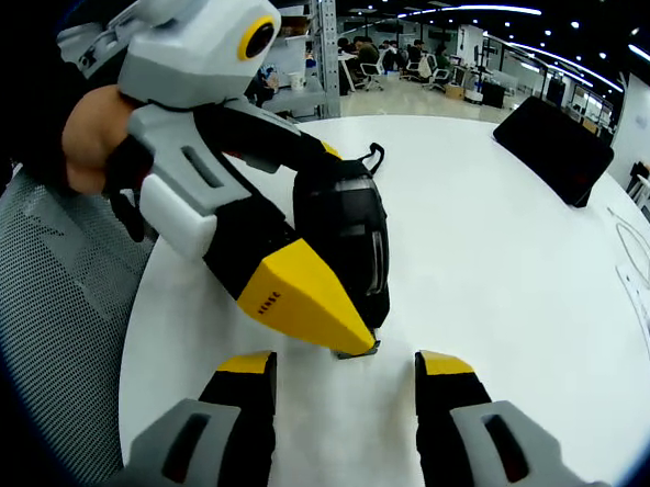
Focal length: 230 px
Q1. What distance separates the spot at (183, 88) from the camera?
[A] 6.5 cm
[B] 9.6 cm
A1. [A] 6.5 cm

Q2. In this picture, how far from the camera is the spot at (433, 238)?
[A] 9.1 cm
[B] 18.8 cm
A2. [B] 18.8 cm

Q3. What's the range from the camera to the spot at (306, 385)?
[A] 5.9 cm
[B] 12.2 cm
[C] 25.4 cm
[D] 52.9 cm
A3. [B] 12.2 cm

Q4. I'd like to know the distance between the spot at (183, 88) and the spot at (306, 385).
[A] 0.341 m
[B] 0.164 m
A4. [B] 0.164 m

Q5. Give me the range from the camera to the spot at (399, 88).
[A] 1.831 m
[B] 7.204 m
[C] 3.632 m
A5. [C] 3.632 m

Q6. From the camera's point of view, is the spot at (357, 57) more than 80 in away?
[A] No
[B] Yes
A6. [B] Yes

